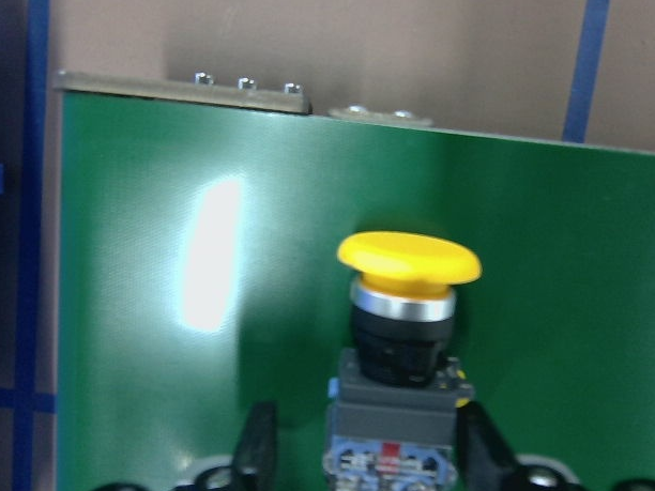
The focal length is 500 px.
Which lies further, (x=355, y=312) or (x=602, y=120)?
(x=602, y=120)

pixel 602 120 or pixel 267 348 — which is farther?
pixel 602 120

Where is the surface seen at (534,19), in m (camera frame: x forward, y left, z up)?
(0.213, -0.090, 0.098)

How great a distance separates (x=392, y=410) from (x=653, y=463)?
0.10 metres

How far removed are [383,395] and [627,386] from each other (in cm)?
8.7

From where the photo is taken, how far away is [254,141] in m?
0.16

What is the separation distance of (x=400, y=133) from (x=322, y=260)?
0.155 ft

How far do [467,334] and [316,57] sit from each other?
13.5cm

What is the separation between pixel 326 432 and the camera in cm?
15.6

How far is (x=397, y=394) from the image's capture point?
0.14 metres

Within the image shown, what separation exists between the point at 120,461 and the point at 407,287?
11.7cm

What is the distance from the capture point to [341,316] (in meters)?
0.16

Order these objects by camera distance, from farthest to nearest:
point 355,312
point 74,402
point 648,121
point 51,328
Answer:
1. point 51,328
2. point 648,121
3. point 74,402
4. point 355,312

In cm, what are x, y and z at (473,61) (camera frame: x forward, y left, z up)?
(21.6, -6.4, 8.1)

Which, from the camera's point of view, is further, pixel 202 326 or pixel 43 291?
pixel 43 291

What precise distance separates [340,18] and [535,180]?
0.12 metres

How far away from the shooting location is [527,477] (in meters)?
0.11

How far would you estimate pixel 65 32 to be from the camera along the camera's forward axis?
220mm

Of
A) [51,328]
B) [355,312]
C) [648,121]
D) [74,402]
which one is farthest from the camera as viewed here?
[51,328]

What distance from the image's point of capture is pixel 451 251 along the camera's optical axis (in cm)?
14.7

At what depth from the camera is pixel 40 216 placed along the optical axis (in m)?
0.23

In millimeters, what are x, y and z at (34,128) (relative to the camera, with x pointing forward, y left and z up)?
(226, 133, 53)

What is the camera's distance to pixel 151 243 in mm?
161
